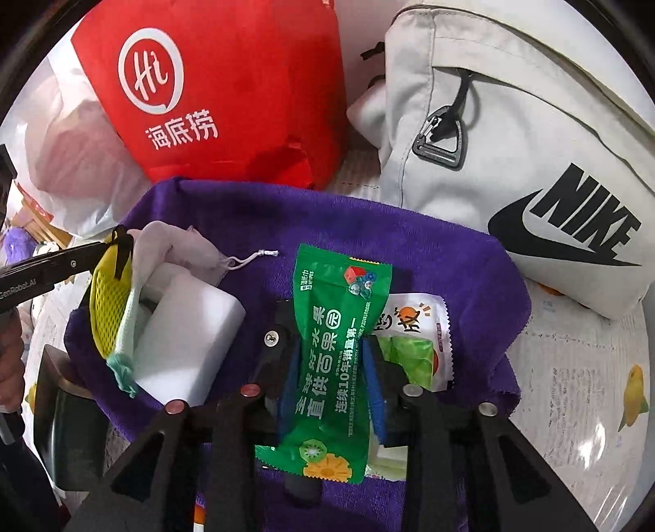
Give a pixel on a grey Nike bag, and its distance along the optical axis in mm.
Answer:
[512, 164], 104 mm

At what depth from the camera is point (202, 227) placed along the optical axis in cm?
20.8

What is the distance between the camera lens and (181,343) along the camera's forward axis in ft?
0.402

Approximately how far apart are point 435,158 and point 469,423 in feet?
0.452

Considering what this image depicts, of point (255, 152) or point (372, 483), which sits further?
point (255, 152)

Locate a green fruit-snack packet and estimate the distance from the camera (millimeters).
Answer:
(340, 327), 122 millimeters

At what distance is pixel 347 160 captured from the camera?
0.246 metres

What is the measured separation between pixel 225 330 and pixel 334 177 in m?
0.172

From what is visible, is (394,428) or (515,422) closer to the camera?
(394,428)

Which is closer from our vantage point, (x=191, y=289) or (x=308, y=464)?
(x=308, y=464)

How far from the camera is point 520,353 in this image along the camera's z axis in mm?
132

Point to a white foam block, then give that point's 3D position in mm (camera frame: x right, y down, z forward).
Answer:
(184,348), at (-84, 39, 121)

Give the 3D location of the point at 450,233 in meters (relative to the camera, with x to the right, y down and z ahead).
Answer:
(0.074, -0.029, 0.145)

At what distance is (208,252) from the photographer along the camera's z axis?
0.547 feet

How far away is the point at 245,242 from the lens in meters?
0.194

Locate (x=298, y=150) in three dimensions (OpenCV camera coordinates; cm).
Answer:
(-2.5, -9.2, 16.4)

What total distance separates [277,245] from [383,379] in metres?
0.135

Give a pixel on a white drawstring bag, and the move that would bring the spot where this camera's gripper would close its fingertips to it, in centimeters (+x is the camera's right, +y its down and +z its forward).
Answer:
(180,246), offset (-10.4, -5.8, 1.8)

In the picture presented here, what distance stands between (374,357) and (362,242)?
93mm

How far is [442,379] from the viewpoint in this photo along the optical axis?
0.425 ft

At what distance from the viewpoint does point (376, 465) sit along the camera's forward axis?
93 millimetres
